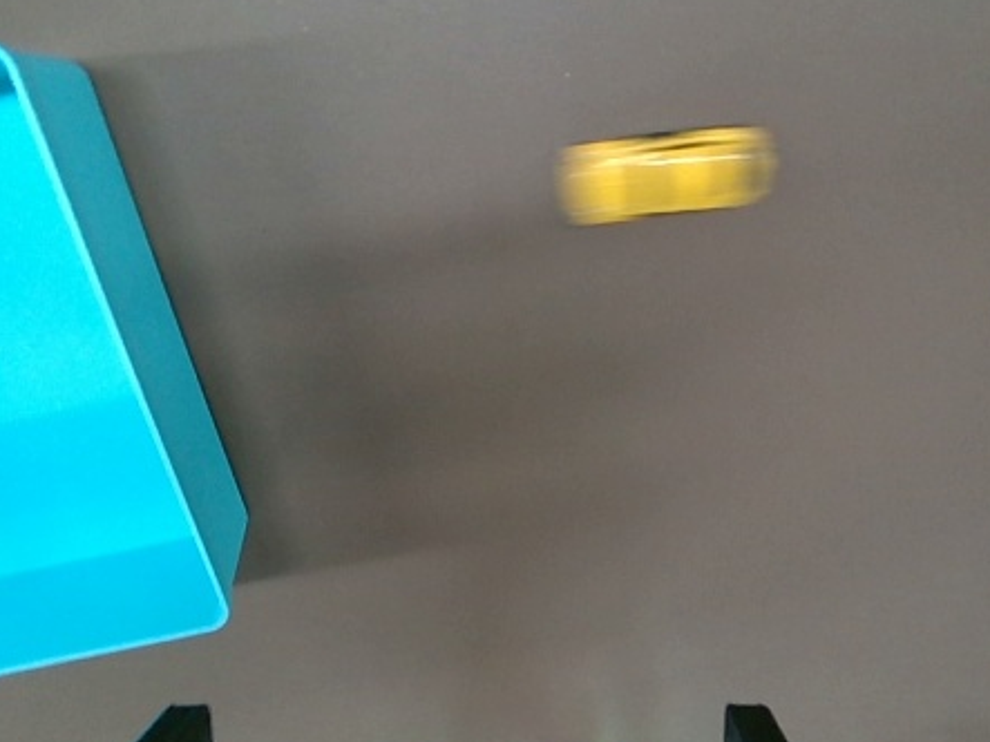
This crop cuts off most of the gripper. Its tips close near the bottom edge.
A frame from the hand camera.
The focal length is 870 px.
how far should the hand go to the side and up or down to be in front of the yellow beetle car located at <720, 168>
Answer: right by 5.0 inches, up by 6.4 inches
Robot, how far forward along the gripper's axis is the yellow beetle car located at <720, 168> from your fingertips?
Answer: about 14.5 inches
